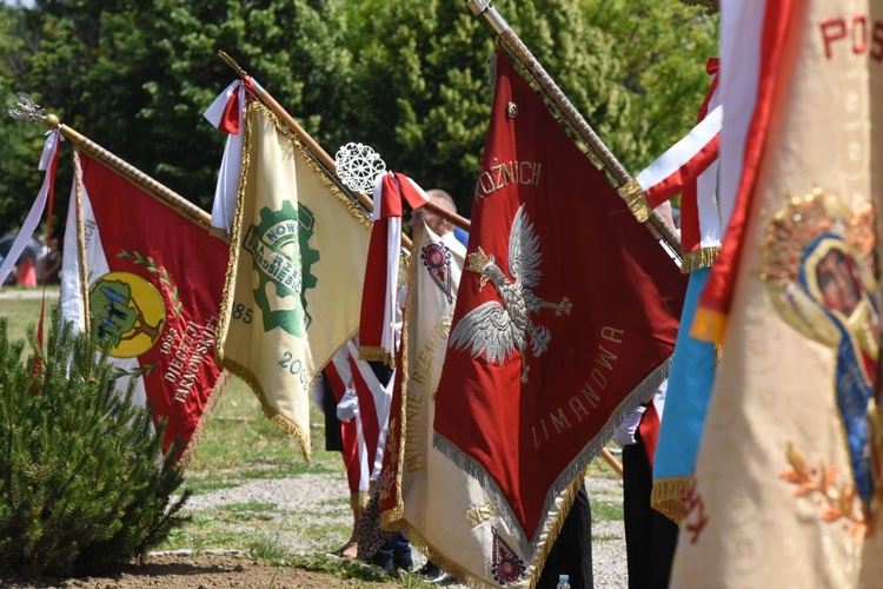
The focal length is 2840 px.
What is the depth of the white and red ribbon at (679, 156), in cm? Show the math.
Edge pixels: (641, 189), (722, 118)
True size ~ 29.1 cm
Apparent size = sqrt((722 - 641)**2 + (189 - 118)**2) = 108 px
Depth = focal length * true size / apparent size = 2840 * 29.1 / 108 = 765.2 cm
